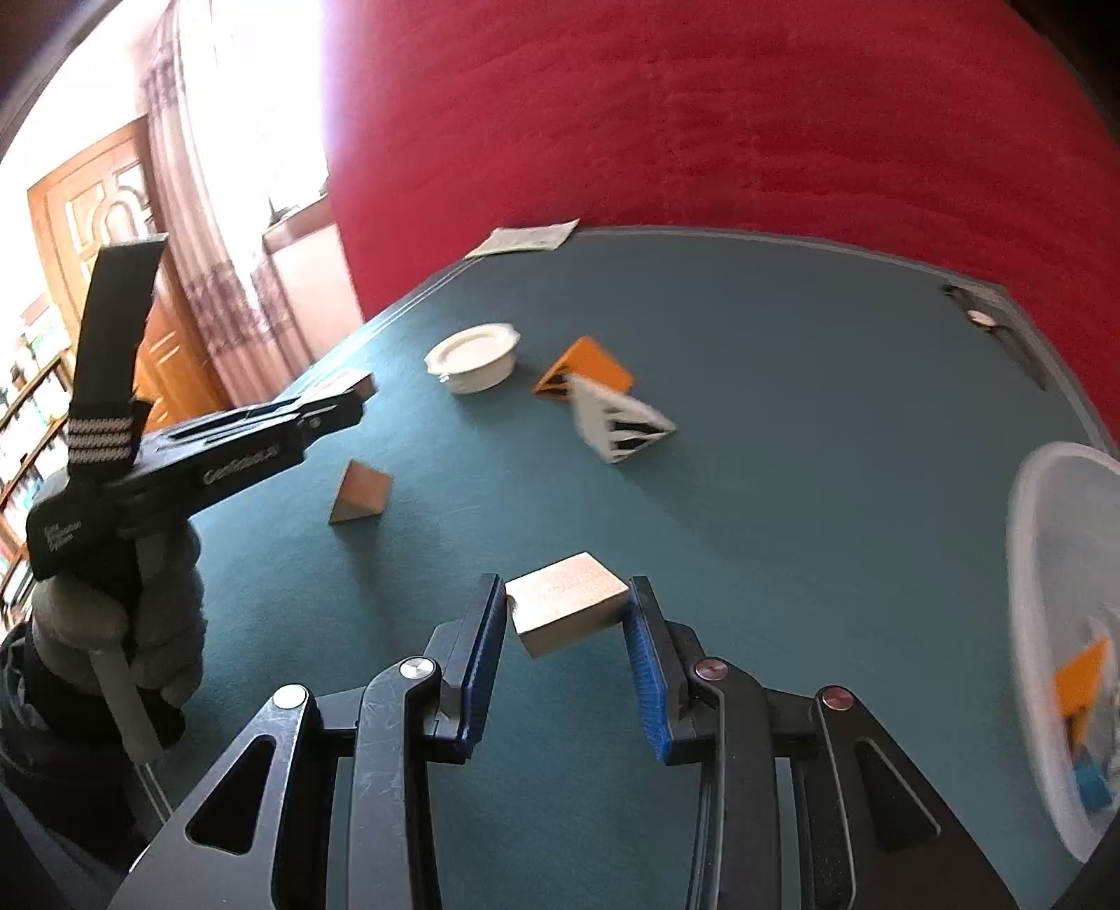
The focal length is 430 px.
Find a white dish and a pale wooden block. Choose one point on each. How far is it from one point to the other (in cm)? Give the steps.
White dish: pixel (477, 357), depth: about 28.1 cm
Pale wooden block: pixel (569, 603), depth: about 10.8 cm
Difference across the image: about 12.6 cm
Depth difference = 28.1 - 10.8 = 17.3 cm
Distance = sqrt(difference across the image^2 + depth difference^2) = sqrt(12.6^2 + 17.3^2) = 21.4 cm
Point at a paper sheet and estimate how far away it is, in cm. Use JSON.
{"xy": [529, 238], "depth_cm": 54.1}
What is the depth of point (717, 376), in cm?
25.0
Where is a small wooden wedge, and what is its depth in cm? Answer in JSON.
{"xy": [361, 493], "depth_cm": 21.9}
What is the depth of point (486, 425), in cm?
25.7
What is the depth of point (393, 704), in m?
0.063
